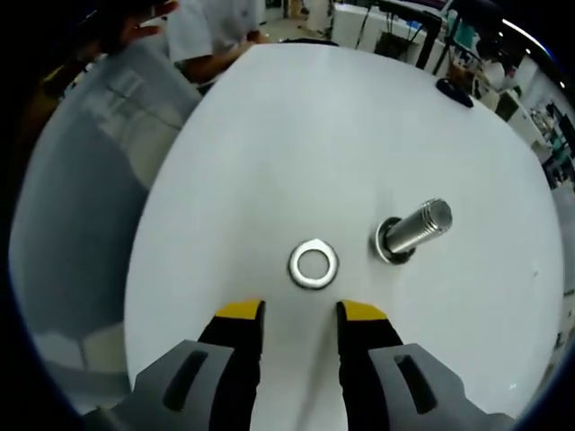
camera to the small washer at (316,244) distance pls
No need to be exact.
Roughly 5 inches from the viewpoint.
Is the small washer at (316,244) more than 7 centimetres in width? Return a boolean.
false
